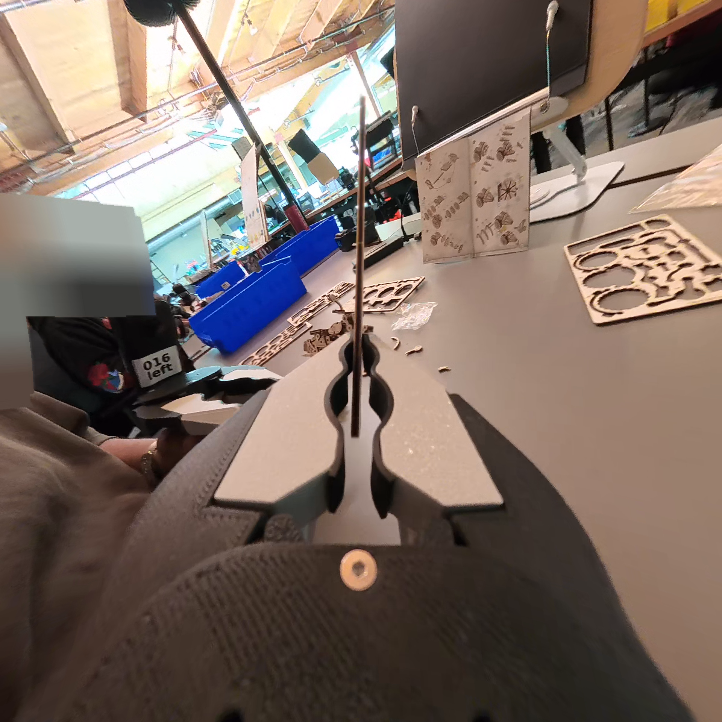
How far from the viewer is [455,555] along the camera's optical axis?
0.05 metres

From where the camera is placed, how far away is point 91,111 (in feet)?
14.26

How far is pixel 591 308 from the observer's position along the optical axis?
0.881 ft

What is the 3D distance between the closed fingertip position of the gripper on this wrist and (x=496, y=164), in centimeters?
40.4

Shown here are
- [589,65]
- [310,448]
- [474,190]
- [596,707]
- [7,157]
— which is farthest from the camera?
[7,157]

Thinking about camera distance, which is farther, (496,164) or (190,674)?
(496,164)

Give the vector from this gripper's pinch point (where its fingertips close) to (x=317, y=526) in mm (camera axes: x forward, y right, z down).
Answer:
(88, -35, 146)

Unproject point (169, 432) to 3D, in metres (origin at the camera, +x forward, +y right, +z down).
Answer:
(0.266, -0.169, 0.063)

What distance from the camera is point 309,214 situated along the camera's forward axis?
3293 millimetres

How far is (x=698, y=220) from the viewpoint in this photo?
0.953ft

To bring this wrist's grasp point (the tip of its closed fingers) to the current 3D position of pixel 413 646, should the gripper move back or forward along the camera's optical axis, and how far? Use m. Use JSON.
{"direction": "back", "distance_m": 0.111}

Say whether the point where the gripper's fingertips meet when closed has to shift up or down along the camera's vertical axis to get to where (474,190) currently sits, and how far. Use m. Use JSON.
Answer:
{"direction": "up", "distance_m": 0.235}

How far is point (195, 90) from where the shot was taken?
471.7 centimetres

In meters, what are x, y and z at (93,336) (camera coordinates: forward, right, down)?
(1.138, -1.005, -0.093)

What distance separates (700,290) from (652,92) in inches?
89.91

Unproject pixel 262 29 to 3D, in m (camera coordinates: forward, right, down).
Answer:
(4.950, -1.607, -5.417)

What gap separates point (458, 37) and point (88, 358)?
1.42 m

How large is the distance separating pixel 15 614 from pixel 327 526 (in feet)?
0.59

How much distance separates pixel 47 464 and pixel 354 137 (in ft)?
18.61

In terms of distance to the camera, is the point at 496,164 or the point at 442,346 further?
the point at 496,164

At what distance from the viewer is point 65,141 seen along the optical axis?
4385mm

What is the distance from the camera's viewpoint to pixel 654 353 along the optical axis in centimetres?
21.1

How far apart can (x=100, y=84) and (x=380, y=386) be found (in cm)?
644.5

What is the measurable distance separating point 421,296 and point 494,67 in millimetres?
302

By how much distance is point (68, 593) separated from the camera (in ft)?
0.64

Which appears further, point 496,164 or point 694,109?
point 694,109

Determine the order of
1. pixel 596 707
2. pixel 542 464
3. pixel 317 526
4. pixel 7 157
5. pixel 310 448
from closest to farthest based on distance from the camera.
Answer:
pixel 596 707 → pixel 310 448 → pixel 542 464 → pixel 317 526 → pixel 7 157
